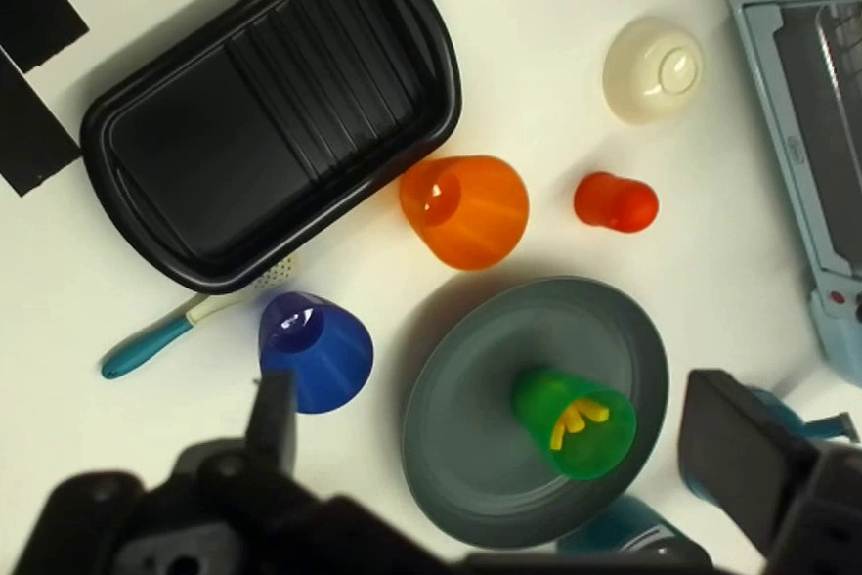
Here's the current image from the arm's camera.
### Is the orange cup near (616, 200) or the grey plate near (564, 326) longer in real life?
grey plate

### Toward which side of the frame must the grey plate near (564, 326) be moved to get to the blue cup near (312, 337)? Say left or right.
left

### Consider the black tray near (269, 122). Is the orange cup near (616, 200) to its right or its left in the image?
right

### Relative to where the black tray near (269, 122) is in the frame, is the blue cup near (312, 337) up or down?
down

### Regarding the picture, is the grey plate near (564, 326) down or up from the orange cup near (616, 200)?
down

